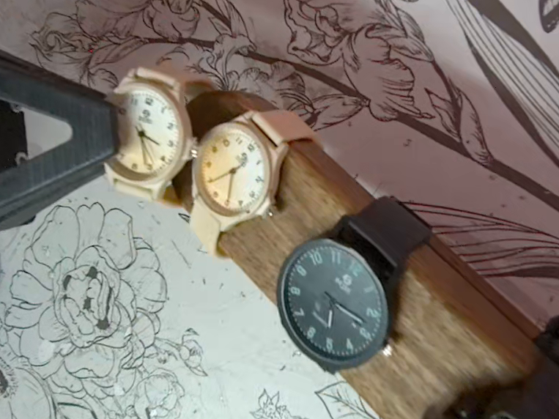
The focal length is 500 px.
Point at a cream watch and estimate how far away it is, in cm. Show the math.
Pixel: (244, 146)
Opposite edges: (198, 237), (274, 110)
Size in pixels = √((274 - 198)² + (237 - 110)²) = 148 px
Real size ≈ 5.2 cm
Depth = focal length · real size / size in pixels = 500 · 5.2 / 148 = 17.6 cm
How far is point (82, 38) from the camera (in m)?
0.310
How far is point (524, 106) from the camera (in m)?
0.235
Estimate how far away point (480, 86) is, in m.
0.241
